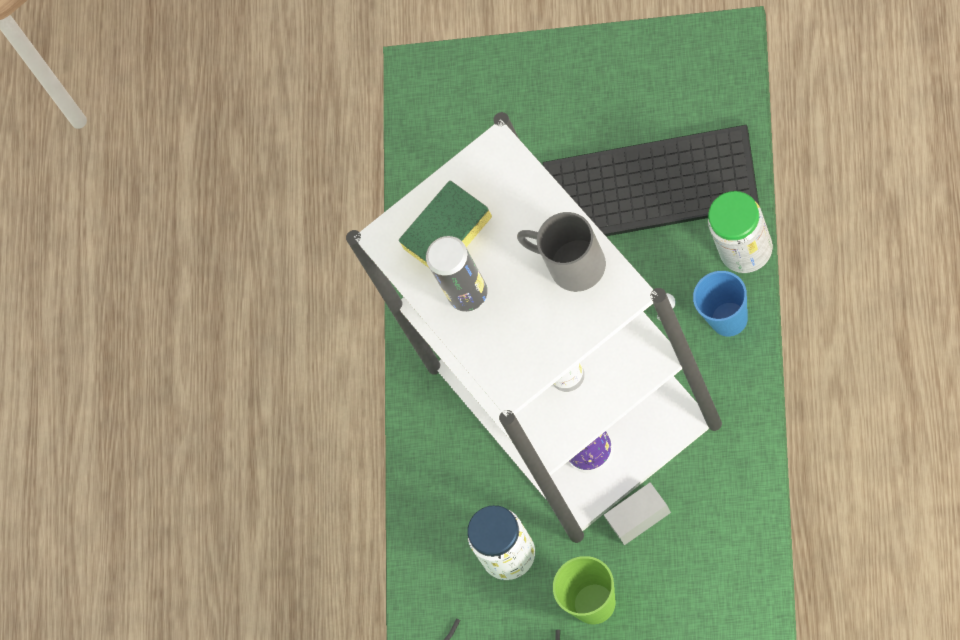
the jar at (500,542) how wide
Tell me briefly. Somewhere near 0.07 meters.
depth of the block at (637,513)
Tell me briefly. It's 5.00 meters away.
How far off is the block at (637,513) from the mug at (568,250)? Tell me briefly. Close to 0.50 meters.
